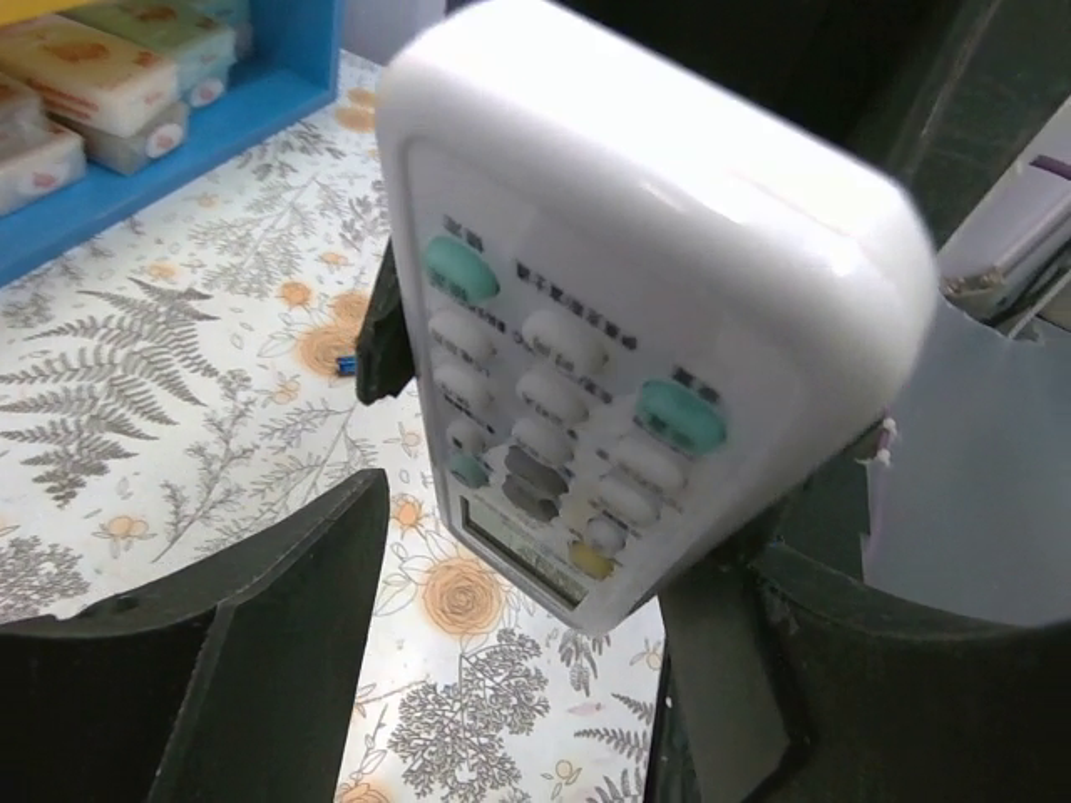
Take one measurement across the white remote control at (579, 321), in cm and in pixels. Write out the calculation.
Real span ≈ 4.7 cm
Edge pixels: (392, 221), (830, 455)
Span in the image = √((830 − 392)² + (455 − 221)²) = 497 px
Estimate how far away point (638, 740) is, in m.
0.308
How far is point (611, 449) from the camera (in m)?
0.073
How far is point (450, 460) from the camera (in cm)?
10.2
